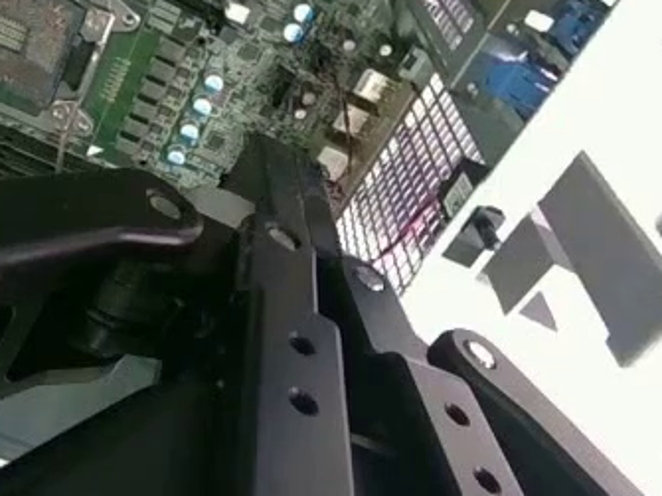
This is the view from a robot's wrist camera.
Tell me if the point at (159, 54) is nearer to the camera than 30 in. Reply YES or NO.
YES.

What's the distance to the point at (230, 431) from the camera position in inches? Round it. Leave out the unit.
3

Does the gap between the lens and the point at (366, 429) exceed 6 in? Reply YES or NO.
NO.

From the camera, how far is the point at (657, 99) in inches? Round it. Leave out the unit.
15

Quick one: depth of the point at (325, 376) in inches? Round it. Leave out the unit.
4

Please report the distance between the lens and the point at (408, 248). [inches] Round it. Leave out the unit.
10

How far back from the lens is the point at (364, 238) in inches? Round it. Leave out the unit.
12

Report the point-to-point distance between the point at (159, 54) and the point at (408, 248). [inches] Round it. Leave out the unit.
6

